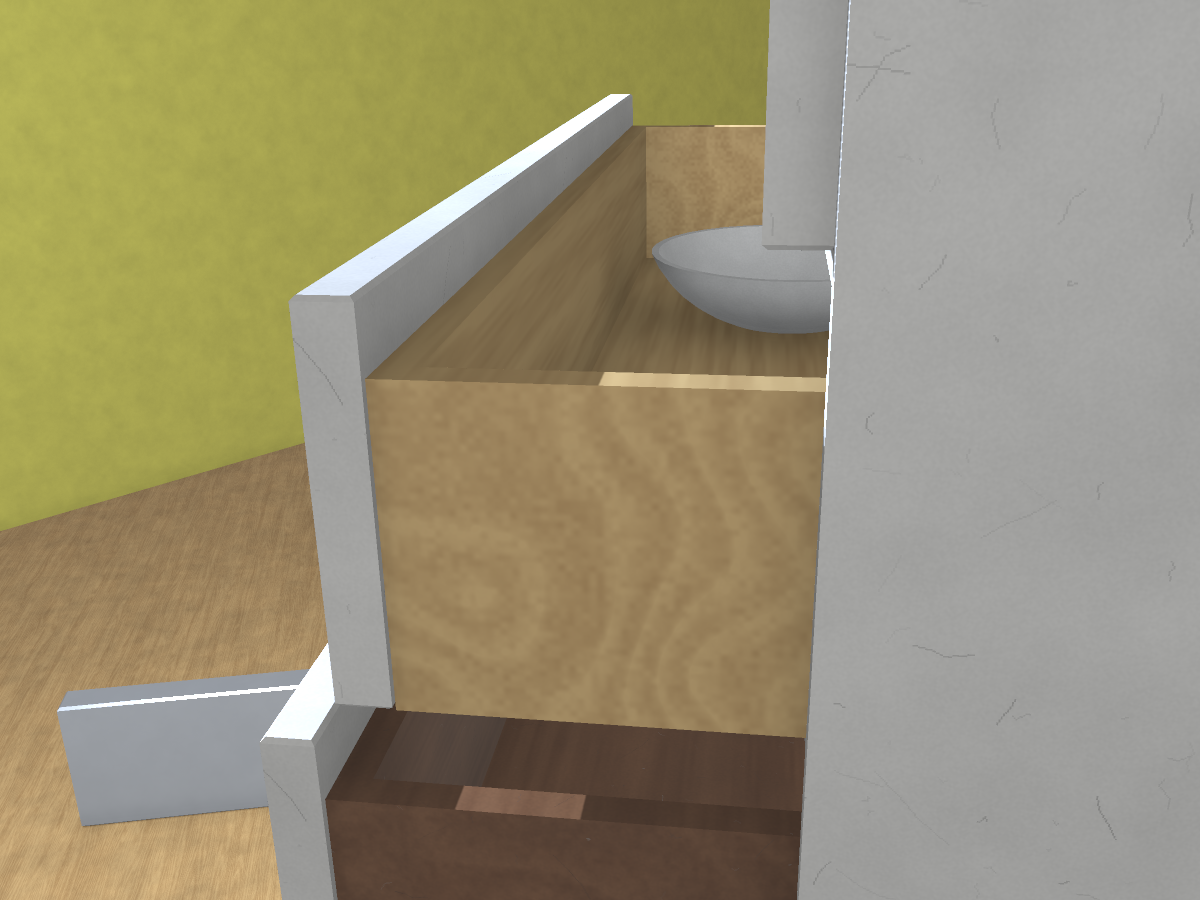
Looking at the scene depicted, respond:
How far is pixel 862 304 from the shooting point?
0.603 ft

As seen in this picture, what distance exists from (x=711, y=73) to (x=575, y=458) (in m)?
4.16

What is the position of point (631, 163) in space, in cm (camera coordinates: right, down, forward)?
(1.5, -13.3, 54.2)

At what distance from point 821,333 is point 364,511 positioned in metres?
0.30

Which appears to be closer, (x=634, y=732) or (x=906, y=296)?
(x=906, y=296)

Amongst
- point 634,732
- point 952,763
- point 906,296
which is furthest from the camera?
point 634,732

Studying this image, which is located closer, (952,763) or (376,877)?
(952,763)

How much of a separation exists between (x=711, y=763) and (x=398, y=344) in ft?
0.65

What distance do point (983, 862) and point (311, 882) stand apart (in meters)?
0.14

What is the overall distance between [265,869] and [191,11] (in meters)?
2.08

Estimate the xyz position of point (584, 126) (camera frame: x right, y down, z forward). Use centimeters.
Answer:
(-0.6, -12.7, 45.9)

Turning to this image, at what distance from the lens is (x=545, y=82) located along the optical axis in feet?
11.91

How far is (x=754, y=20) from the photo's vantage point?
4212 mm

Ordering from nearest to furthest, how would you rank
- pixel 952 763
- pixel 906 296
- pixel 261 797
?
pixel 906 296 < pixel 952 763 < pixel 261 797

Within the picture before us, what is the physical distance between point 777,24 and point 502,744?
264 millimetres

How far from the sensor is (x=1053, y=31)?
0.17 m

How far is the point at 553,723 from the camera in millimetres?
390

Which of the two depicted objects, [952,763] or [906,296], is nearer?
[906,296]

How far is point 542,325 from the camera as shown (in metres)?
0.34

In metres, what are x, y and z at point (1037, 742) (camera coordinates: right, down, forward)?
(0.078, 0.052, 0.208)

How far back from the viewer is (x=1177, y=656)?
0.649 feet

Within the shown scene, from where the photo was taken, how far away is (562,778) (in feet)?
1.19

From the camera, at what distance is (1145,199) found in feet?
0.56
